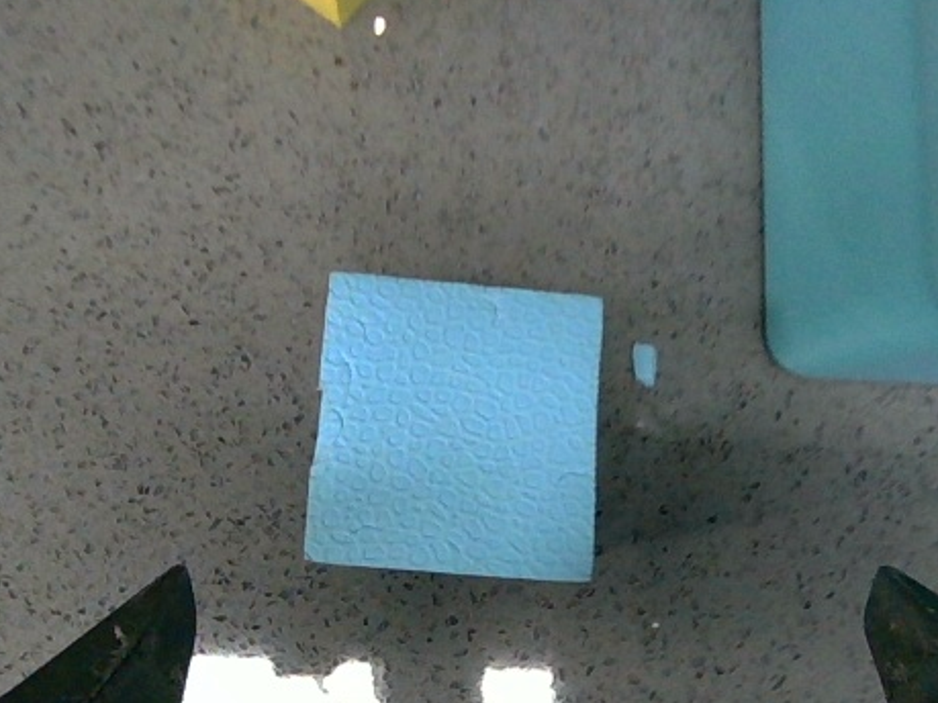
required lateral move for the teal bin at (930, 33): right
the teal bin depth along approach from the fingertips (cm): 7.7
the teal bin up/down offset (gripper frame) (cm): 5.6 up
